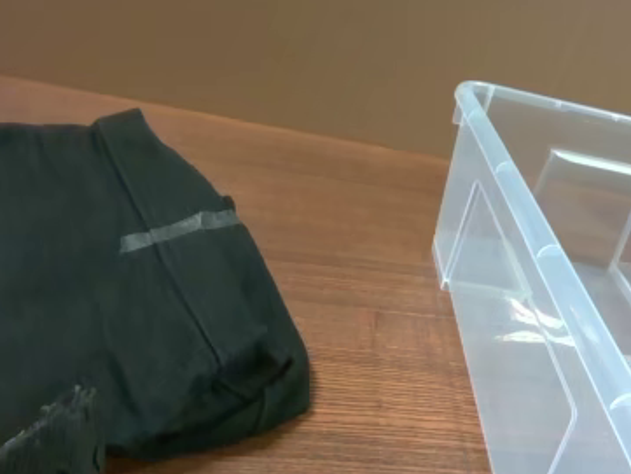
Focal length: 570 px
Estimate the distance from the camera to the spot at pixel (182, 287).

12.0 inches

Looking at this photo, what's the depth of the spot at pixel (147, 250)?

12.8 inches

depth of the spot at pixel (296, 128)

24.2 inches

